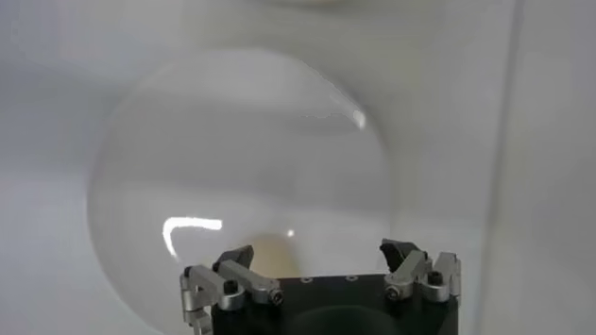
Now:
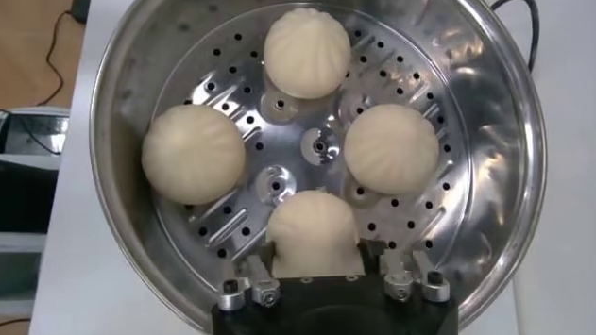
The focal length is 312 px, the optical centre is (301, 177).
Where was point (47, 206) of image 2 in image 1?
out of view
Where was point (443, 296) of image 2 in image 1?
on the gripper
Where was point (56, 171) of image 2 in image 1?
out of view
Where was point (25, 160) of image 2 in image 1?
out of view
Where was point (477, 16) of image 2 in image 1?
out of view
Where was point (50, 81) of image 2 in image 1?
out of view
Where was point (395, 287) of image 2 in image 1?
moved
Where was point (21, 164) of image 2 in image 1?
out of view
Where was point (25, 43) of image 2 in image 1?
out of view
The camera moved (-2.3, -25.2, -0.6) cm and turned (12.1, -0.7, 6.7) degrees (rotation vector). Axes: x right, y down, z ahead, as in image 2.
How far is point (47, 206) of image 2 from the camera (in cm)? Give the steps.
Same point in image 1: out of view, so can't triangulate
Depth by eye ≈ 77.0 cm
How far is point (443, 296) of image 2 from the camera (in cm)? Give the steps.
Same point in image 1: it moves with the camera, so can't triangulate
Depth by eye ≈ 14.4 cm
